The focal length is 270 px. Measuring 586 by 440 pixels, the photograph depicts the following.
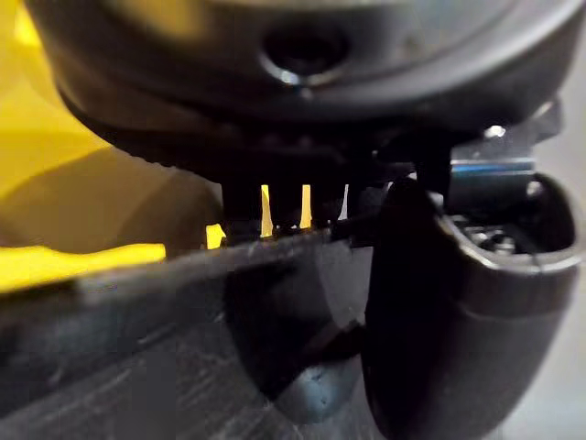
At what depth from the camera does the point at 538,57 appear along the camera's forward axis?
0.140ft

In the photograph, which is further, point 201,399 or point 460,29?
point 201,399

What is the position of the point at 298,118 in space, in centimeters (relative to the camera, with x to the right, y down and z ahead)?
(-0.1, -2.1, 5.0)

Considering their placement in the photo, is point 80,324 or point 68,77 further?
point 80,324

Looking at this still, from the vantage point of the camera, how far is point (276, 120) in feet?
0.164

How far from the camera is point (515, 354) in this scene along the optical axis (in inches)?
2.15

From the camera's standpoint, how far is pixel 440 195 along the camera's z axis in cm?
5.7

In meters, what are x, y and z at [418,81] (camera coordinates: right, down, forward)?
(0.018, -0.025, 0.044)

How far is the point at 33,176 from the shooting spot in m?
0.117

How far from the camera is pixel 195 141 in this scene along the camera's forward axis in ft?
0.200

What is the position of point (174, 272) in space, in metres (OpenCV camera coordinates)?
(-0.025, 0.007, 0.052)

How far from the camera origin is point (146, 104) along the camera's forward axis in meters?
0.051

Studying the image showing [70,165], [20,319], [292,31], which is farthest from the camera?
[70,165]

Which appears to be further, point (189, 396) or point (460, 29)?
point (189, 396)

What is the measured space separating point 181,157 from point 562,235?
8.5 cm

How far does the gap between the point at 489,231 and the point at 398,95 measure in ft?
0.106

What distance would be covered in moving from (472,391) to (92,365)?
0.098 metres

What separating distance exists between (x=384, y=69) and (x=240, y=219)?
0.229 ft

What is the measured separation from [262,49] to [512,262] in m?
0.054

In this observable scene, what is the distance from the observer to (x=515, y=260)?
0.048 m

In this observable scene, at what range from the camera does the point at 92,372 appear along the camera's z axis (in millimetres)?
76

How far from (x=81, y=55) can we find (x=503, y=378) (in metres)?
0.099

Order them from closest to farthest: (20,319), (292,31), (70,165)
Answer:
(292,31) → (20,319) → (70,165)
